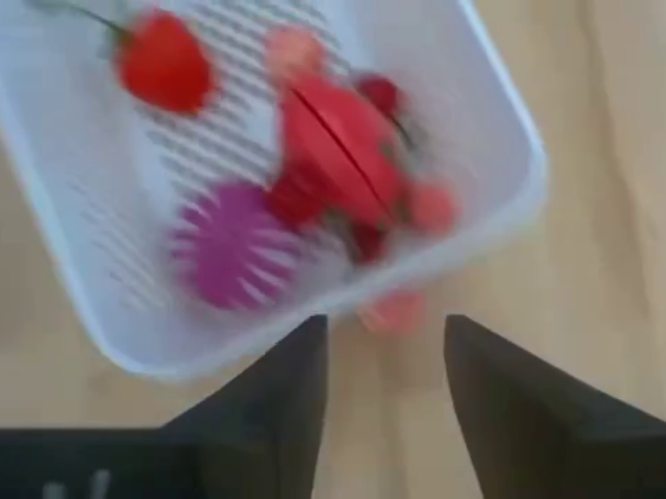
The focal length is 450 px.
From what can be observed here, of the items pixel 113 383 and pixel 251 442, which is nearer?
pixel 251 442

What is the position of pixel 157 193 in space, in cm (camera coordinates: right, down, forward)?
(-8.2, -2.6, 21.4)

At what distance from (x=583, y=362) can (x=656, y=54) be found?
172mm

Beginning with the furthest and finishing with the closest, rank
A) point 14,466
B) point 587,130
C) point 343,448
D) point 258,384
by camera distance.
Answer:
point 587,130 → point 343,448 → point 258,384 → point 14,466

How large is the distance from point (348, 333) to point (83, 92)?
6.29 inches

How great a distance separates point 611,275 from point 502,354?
176 mm

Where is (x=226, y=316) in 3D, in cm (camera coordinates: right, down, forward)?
(-4.8, 3.1, 20.8)

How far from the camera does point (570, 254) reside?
221 millimetres

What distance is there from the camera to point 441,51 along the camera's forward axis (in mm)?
235

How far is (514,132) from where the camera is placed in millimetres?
229

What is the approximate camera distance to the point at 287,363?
7.8 cm

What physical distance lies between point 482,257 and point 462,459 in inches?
3.80

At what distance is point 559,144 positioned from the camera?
229mm

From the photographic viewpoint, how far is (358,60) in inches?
9.02

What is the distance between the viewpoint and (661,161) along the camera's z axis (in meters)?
0.228

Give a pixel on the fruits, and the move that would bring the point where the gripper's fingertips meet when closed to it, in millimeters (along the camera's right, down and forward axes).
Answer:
(333, 154), offset (-14, -56, 68)

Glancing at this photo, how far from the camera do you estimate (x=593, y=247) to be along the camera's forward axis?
0.221 m

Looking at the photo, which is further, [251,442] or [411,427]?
[411,427]
